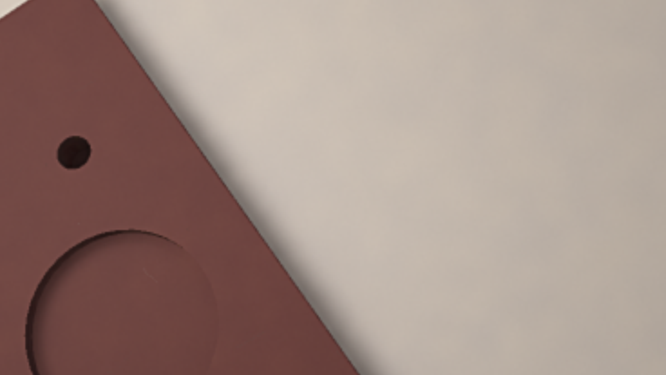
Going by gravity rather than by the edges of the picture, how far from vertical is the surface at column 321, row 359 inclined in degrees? 90
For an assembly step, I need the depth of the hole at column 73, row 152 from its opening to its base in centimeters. 1.1
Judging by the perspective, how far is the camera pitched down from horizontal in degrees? 73
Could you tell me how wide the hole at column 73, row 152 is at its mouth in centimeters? 1.0
